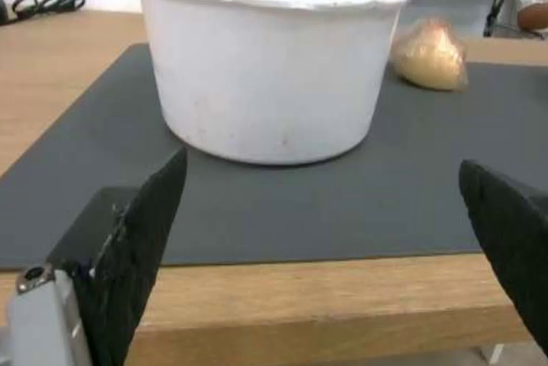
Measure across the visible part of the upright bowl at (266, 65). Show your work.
Real span: about 18.6 cm
Endpoints: (149, 51), (382, 80)
Span in the image = sqrt((382 - 149)^2 + (80 - 51)^2) = 235 px
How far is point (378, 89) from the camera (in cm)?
30.5
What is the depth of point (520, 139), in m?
0.36
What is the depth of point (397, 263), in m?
0.21
